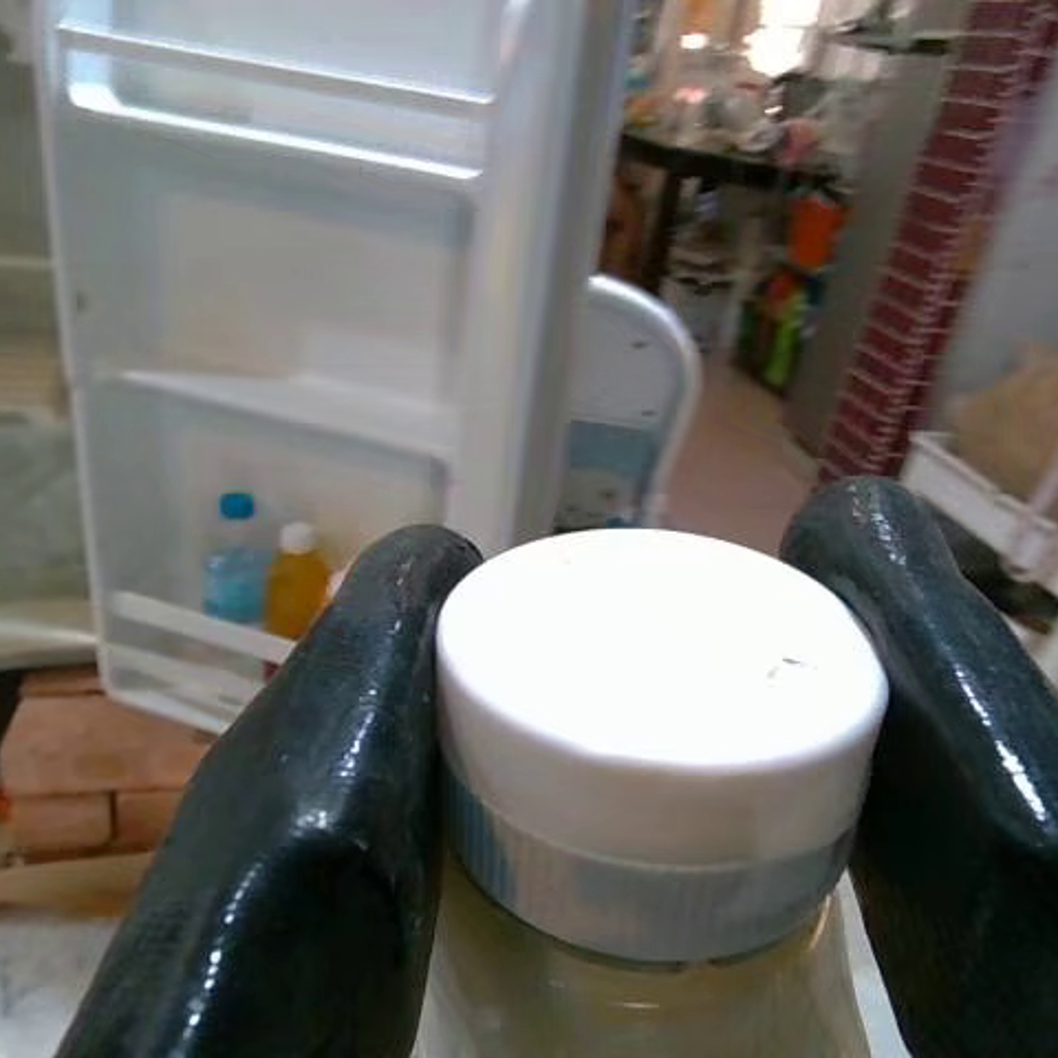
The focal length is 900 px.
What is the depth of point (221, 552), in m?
0.825
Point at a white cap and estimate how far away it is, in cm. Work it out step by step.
Pixel: (662, 704)
Endpoints: (444, 745), (871, 745)
Size in the image = 871 - 444 = 427 px
True size ~ 3.1 cm
Depth = focal length * true size / size in the image = 900 * 3.1 / 427 = 6.5 cm
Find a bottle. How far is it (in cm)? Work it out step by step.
Pixel: (234, 563)
Endpoints: (208, 555), (268, 560)
Size in the image = sqrt((268 - 208)**2 + (560 - 555)**2) = 60 px
True size ~ 5.7 cm
Depth = focal length * true size / size in the image = 900 * 5.7 / 60 = 85.5 cm
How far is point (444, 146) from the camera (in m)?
0.625
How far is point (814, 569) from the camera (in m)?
0.086
